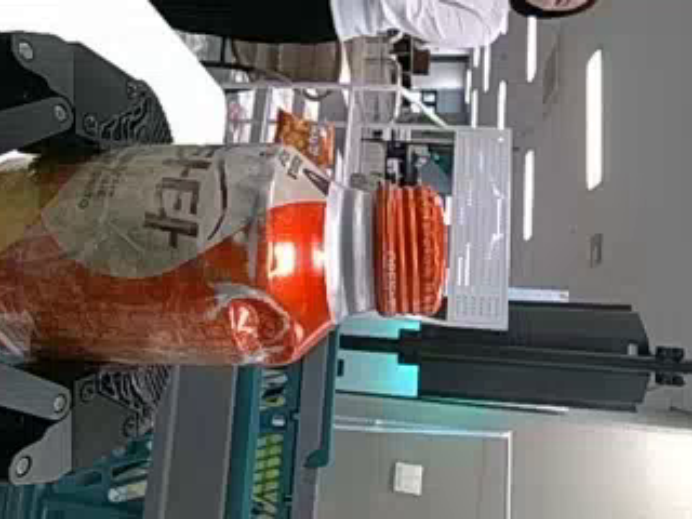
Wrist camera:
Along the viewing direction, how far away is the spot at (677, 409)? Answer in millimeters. ~2555 mm.
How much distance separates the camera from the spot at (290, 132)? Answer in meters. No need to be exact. ~1.61 m.
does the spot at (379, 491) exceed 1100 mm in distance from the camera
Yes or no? Yes.
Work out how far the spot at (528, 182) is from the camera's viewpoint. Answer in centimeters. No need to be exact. ~610 cm.
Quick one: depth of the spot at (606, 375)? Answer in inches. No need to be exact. ~57 in.
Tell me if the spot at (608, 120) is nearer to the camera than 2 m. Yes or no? No.
